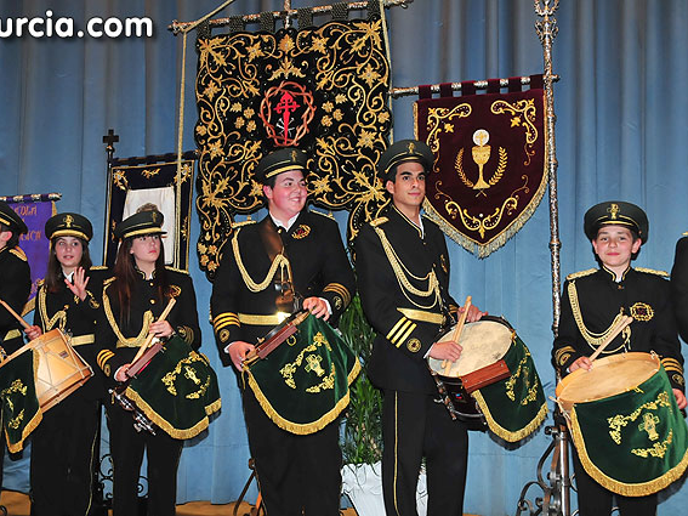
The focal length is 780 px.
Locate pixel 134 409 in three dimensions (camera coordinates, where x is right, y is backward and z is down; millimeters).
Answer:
(-972, -3596, 702)

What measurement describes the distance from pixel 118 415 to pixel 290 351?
1153mm

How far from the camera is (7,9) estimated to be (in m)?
6.22

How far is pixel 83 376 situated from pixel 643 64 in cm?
369

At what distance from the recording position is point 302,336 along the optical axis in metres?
3.26

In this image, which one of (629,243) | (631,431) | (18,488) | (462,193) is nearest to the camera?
(631,431)

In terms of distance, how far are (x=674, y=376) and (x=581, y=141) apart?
1.86 m

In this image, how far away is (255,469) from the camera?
3.46m

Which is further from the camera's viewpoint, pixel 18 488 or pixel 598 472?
pixel 18 488

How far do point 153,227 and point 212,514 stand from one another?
2.02 m

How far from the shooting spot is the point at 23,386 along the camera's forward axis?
3.90 meters

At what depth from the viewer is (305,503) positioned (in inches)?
135

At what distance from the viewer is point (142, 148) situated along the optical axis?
18.9 ft

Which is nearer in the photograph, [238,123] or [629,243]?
[629,243]

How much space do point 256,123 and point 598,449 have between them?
9.98 ft

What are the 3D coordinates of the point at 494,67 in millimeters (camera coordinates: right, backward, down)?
(943, -4893, -1195)

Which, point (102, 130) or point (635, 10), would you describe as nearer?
point (635, 10)

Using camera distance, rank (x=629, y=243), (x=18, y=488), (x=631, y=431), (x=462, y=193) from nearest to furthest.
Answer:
1. (x=631, y=431)
2. (x=629, y=243)
3. (x=462, y=193)
4. (x=18, y=488)

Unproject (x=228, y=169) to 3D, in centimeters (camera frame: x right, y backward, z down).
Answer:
(-75, -507, -58)

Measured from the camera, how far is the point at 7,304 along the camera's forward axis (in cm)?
450

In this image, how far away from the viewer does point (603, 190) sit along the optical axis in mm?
4704

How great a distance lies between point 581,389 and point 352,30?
282 centimetres

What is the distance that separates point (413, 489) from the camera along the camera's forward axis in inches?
130
